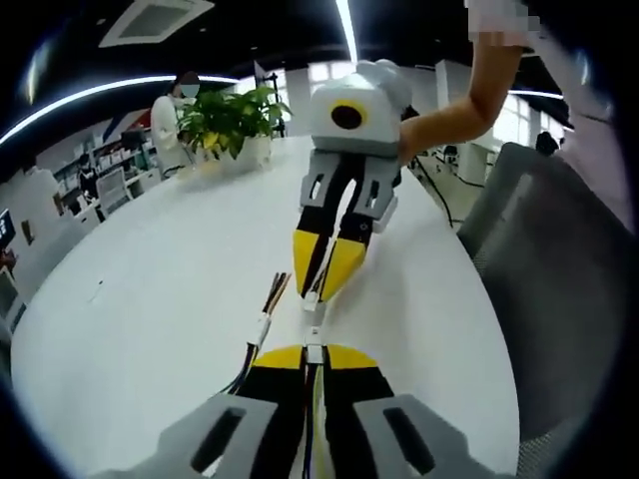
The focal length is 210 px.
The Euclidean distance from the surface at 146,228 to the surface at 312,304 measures 50.5 centimeters.
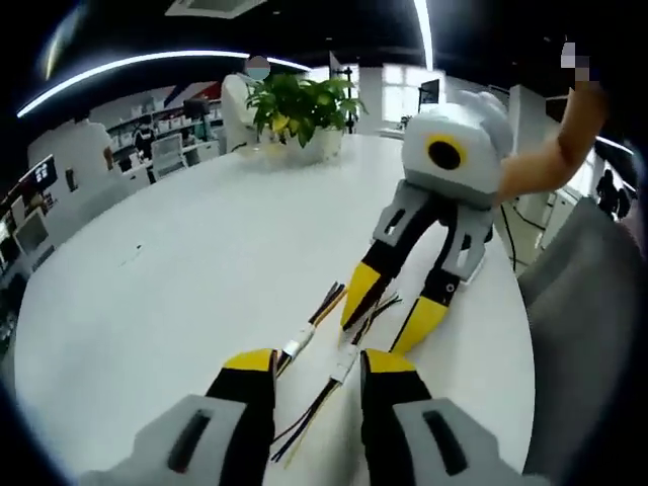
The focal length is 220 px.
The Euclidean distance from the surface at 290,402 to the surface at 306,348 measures 4.9 centimeters.
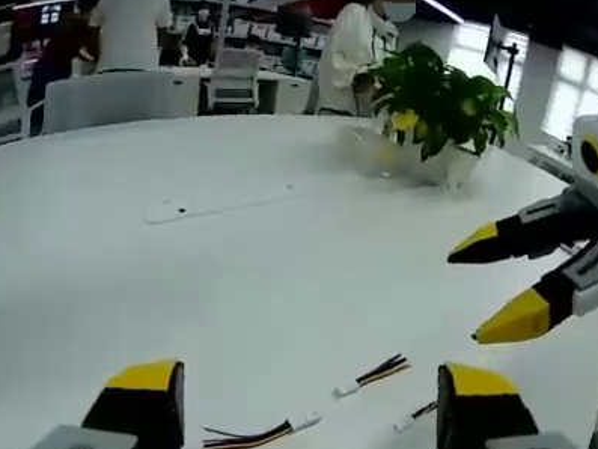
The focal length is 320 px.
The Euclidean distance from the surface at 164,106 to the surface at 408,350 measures 96.1 centimeters.
